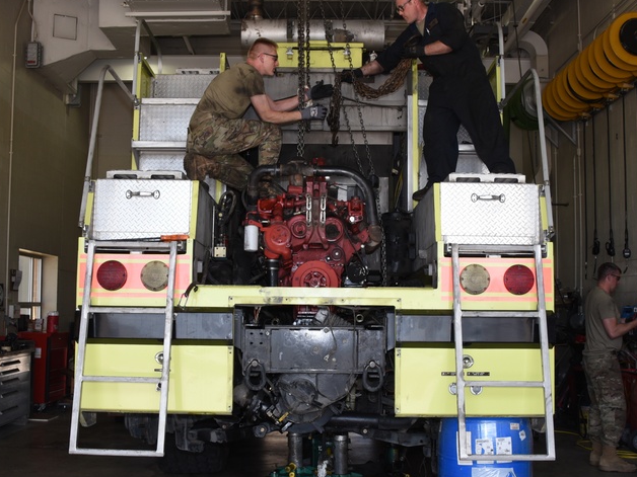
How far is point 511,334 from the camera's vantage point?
4.01 m

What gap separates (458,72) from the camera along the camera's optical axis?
521cm

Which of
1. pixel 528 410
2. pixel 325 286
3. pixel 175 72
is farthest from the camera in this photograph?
pixel 175 72

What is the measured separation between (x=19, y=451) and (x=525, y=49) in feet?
29.5

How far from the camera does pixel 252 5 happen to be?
9.14 metres

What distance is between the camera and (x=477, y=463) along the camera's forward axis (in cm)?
400

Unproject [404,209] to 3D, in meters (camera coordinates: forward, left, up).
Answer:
(5.61, -0.65, 0.22)

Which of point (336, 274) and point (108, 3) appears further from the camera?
point (108, 3)

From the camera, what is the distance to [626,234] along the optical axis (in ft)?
29.3

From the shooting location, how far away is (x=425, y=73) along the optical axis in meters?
5.97

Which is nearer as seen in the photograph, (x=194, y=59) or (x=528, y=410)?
(x=528, y=410)

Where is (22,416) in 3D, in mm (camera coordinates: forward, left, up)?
(8776, 3581, -2163)

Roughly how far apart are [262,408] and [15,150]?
726cm

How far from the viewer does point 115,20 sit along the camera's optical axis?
9559 millimetres

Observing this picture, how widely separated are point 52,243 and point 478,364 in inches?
361

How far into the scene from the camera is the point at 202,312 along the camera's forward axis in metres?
4.02

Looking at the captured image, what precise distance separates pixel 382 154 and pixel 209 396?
2999 millimetres

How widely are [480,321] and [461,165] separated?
6.34 feet

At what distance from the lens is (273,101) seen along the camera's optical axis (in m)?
5.84

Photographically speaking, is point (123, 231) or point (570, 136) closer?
point (123, 231)

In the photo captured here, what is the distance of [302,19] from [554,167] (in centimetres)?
773

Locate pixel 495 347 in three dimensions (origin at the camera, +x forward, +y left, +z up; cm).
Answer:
(392, -95, -59)

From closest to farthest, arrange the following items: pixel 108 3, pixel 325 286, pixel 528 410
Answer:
1. pixel 528 410
2. pixel 325 286
3. pixel 108 3
